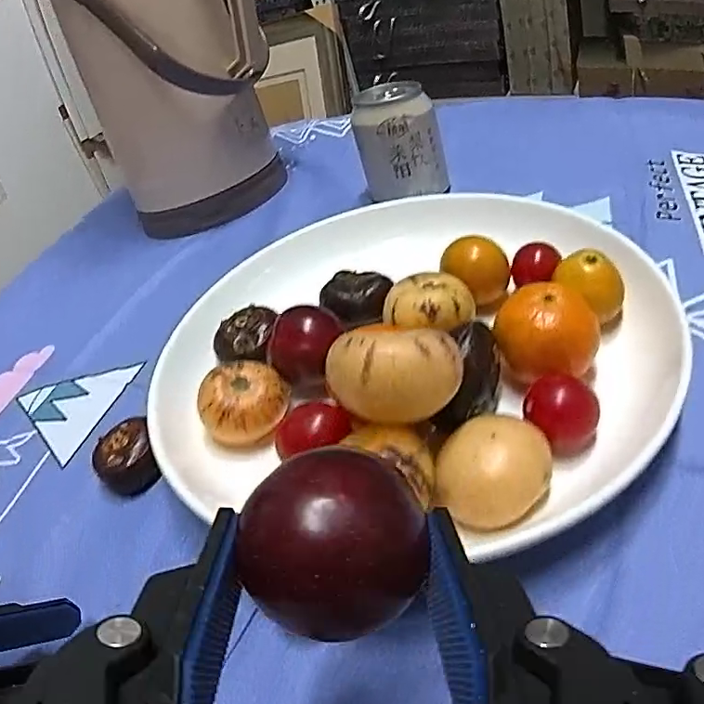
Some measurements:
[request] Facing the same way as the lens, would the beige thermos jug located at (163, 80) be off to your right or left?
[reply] Left
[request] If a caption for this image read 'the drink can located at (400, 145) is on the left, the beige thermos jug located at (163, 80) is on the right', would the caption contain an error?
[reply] Yes
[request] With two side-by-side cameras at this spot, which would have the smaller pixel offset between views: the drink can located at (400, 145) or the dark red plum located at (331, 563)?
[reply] The drink can
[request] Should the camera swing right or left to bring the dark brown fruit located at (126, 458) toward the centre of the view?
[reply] Left
